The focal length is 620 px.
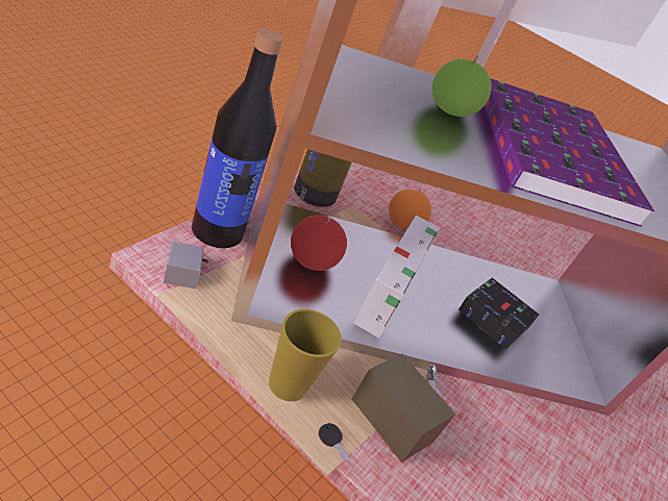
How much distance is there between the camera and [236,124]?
735 mm

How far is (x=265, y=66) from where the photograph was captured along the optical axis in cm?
70.6

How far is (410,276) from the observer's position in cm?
78.0

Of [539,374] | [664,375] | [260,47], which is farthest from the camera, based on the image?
[664,375]

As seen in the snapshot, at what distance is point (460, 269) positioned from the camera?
97.2 cm

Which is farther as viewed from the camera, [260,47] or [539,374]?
[539,374]

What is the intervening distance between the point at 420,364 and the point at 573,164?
1.015 feet

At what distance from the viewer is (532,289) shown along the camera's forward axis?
3.265 feet

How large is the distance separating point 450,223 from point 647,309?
36.5 cm

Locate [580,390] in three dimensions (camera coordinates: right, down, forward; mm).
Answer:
(335, 189, 855)

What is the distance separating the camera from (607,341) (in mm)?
879

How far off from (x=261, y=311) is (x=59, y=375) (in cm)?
85.7

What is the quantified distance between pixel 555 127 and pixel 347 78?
0.257m

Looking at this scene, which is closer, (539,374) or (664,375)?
(539,374)

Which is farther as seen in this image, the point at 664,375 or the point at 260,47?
the point at 664,375

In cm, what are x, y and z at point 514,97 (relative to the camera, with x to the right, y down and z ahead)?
(22.5, -19.2, 77.7)

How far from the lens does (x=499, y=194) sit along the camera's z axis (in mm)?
632

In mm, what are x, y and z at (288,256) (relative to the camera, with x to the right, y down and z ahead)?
(-64, 8, 862)

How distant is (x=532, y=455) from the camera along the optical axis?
765mm

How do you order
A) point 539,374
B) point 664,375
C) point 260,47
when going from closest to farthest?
point 260,47 < point 539,374 < point 664,375

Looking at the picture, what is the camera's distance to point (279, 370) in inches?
26.57

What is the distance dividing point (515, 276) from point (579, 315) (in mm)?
112

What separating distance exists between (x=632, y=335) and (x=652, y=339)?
0.127 feet
